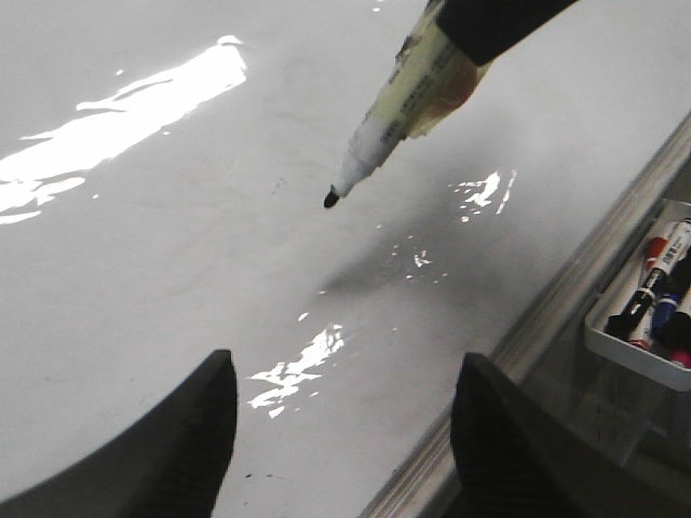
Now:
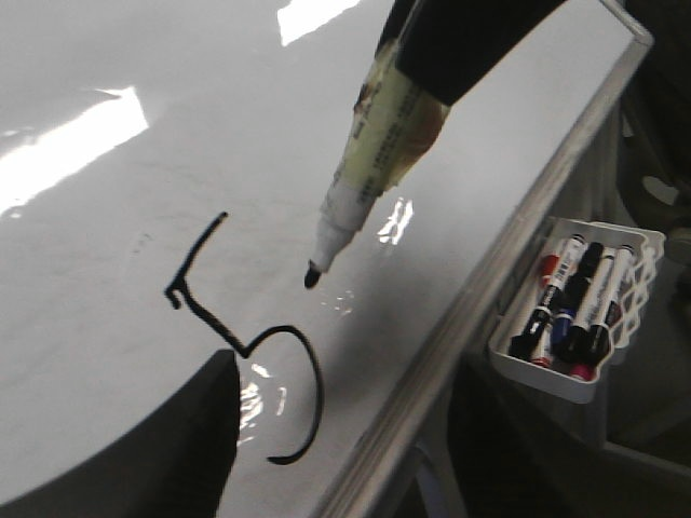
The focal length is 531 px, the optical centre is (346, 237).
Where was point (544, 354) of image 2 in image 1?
[643, 336]
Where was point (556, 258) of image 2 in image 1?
[664, 241]
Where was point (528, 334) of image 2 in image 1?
[628, 314]
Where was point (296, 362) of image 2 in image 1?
[405, 312]
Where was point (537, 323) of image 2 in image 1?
[638, 304]
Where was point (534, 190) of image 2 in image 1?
[653, 166]
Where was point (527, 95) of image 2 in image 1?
[653, 66]
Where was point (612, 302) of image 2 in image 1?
out of view
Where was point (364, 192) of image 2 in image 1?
moved
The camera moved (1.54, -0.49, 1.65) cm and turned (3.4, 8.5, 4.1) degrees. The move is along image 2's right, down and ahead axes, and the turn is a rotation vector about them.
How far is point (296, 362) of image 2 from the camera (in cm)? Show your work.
In image 1: (405, 312)
Lens distortion: small
Corrected for the turn = (405, 312) rotated by (-3.4, -8.5, -4.1) degrees = (333, 342)
Shift in x = 333 - 296 = 37 px
Pixels from centre = 333 - 346 = -13 px
Depth = (focal length × move right - pixels from centre × move ahead) / shift = (531 × 1.54 - (-13) × 1.65) / 37 = (817.74 - (-21.45)) / 37 = 839.19 / 37 = 22.7 cm
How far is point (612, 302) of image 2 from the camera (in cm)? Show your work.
In image 1: out of view, so can't triangulate
Estimated depth ≈ 45.4 cm
